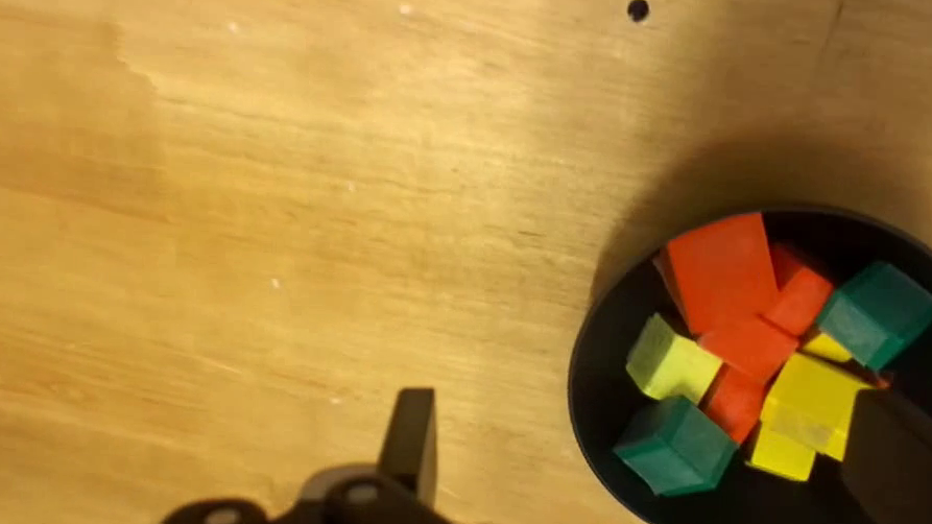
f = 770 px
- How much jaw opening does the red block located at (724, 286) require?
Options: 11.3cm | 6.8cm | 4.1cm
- 4.1cm
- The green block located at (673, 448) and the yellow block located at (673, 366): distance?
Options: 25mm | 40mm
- 40mm
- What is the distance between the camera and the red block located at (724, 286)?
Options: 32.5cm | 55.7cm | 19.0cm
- 32.5cm
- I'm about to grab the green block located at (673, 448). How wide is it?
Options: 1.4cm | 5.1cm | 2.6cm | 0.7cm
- 5.1cm
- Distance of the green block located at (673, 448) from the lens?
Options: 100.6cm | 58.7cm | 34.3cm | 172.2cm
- 34.3cm
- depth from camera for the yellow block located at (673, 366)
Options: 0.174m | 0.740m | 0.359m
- 0.359m
